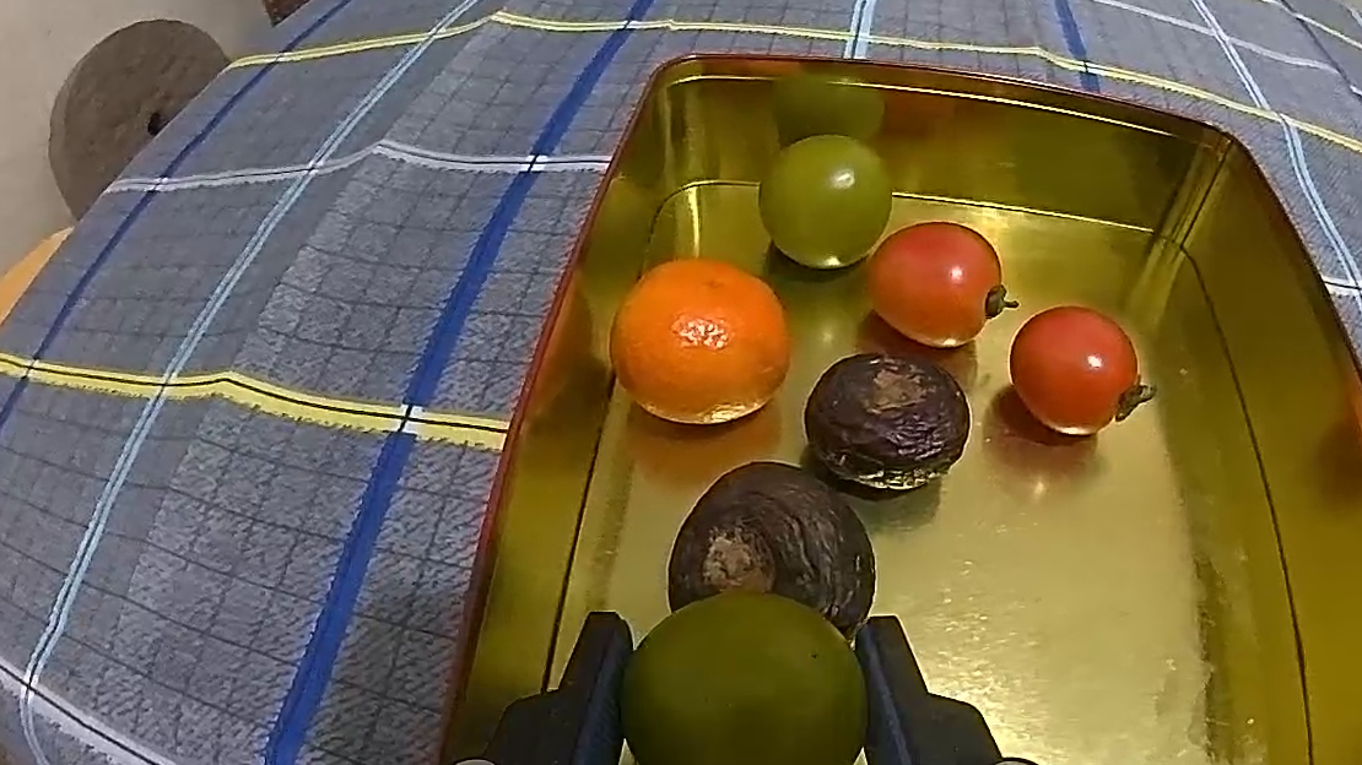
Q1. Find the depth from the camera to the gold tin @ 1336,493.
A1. About 13.3 cm.

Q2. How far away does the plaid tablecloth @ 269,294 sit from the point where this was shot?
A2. About 21.1 cm.

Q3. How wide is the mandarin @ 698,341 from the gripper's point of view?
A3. About 4.0 cm.

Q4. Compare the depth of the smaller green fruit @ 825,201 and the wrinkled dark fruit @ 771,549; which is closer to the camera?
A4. The wrinkled dark fruit.

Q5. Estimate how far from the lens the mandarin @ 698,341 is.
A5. About 15.7 cm.

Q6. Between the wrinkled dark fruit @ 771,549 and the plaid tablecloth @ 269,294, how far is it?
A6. About 19.0 cm.

